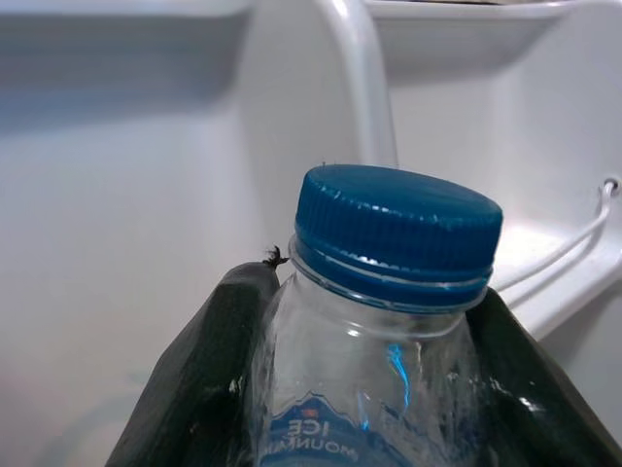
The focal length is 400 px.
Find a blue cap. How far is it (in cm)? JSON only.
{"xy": [394, 229], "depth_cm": 5.8}
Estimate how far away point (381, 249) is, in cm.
5.9
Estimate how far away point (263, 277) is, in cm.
7.6
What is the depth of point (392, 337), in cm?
6.4
